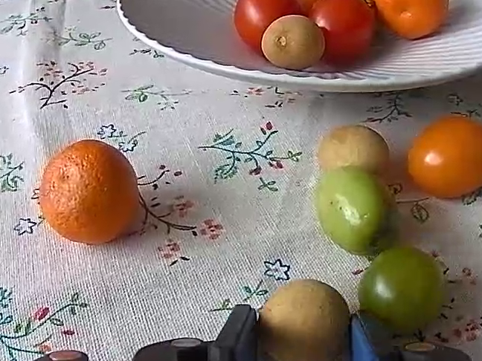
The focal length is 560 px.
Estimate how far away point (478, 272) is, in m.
0.189
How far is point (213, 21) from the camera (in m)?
0.287
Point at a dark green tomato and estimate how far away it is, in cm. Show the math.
Location: (402, 289)
Opposite edges: (368, 266), (440, 311)
Apparent size = sqrt((440 - 368)^2 + (311 - 266)^2) = 85 px
Actual size: about 2.6 cm
Distance from the camera = focal length * actual size / apparent size = 560 * 2.6 / 85 = 17.1 cm
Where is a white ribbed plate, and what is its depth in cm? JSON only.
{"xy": [185, 20], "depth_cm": 27.6}
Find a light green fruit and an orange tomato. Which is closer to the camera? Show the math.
Light green fruit: at (354, 209), depth: about 18.1 cm
Orange tomato: at (451, 157), depth: about 20.5 cm
Depths: 18.1 < 20.5
Closer: light green fruit
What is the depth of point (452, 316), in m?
0.175
